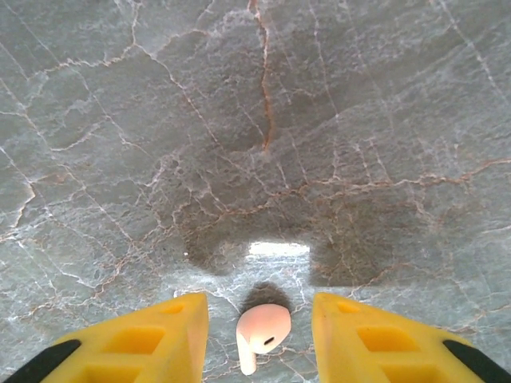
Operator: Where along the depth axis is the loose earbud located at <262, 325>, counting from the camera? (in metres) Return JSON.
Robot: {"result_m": 0.100}
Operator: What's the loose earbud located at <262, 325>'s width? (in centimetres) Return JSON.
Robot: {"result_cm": 1.5}
